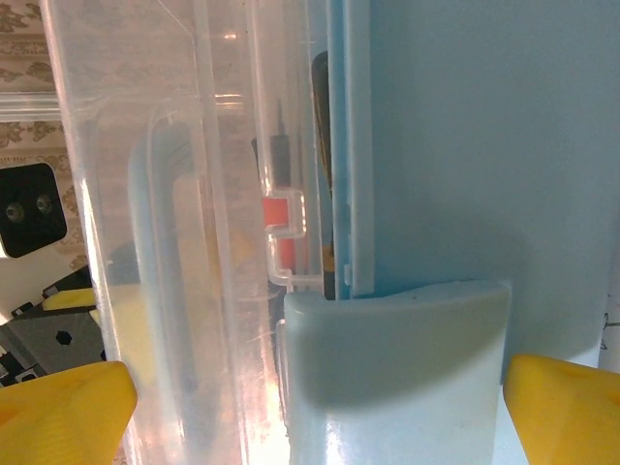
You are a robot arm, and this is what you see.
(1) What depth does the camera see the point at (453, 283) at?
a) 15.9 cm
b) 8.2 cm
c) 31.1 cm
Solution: b
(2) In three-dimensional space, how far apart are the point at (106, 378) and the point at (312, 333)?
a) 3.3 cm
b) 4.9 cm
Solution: b
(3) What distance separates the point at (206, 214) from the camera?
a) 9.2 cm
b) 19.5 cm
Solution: a
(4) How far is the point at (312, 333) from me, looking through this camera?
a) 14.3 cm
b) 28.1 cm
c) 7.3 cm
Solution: c
